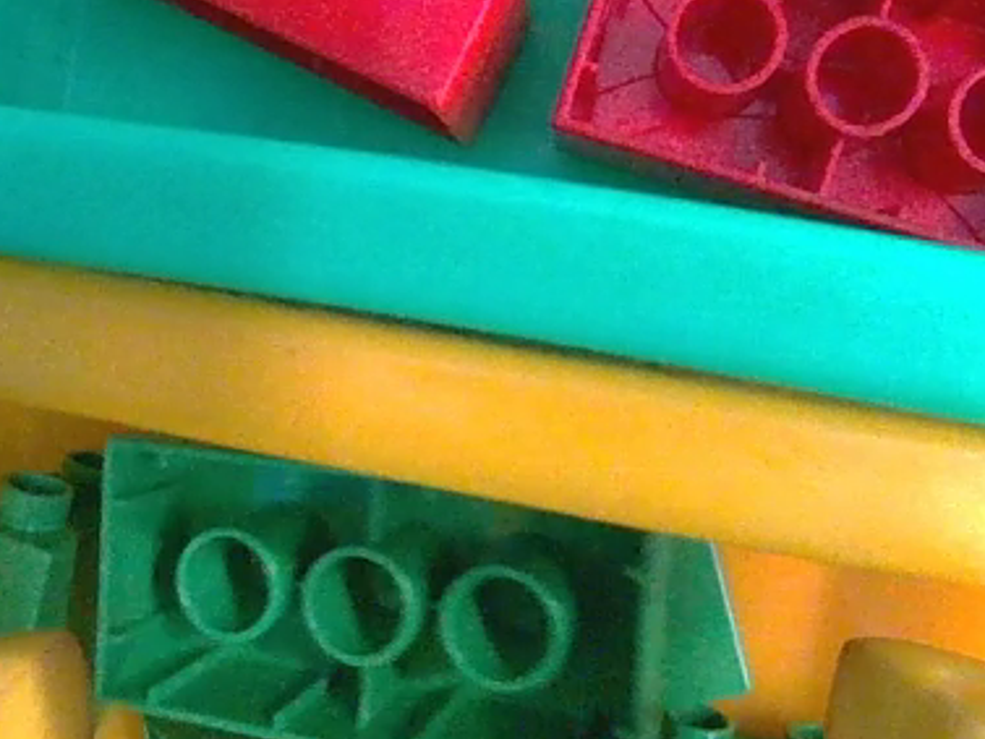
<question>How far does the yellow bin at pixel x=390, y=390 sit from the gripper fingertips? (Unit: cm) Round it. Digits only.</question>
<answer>4</answer>
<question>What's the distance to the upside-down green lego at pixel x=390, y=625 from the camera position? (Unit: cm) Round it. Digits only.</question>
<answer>10</answer>
